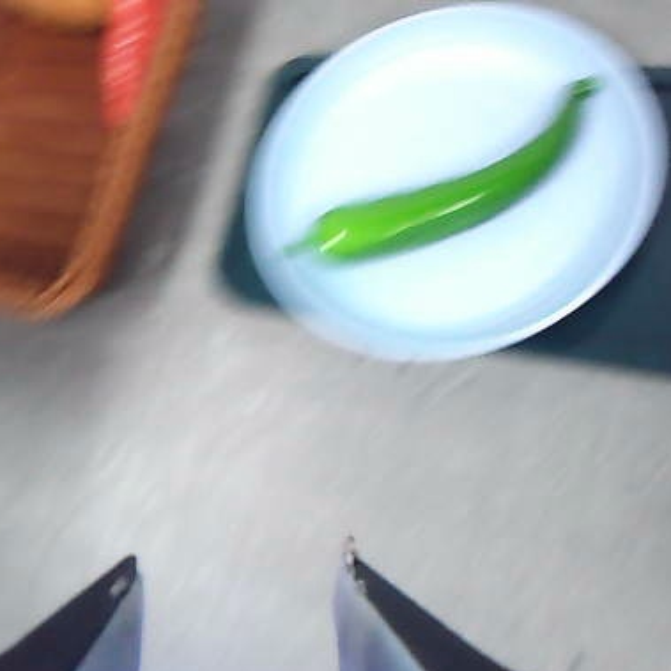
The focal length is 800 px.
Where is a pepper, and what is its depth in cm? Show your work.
Location: (370, 229)
Edge pixels: (327, 257), (576, 126)
Size in pixels = √((576 - 327)² + (257 - 126)²) = 281 px
Physical size ≈ 13.7 cm
Depth = focal length · physical size / size in pixels = 800 · 13.7 / 281 = 39.0 cm
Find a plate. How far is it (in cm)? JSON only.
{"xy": [445, 89], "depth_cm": 44.4}
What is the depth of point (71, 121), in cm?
51.9
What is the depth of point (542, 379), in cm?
39.3
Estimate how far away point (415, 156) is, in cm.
44.0
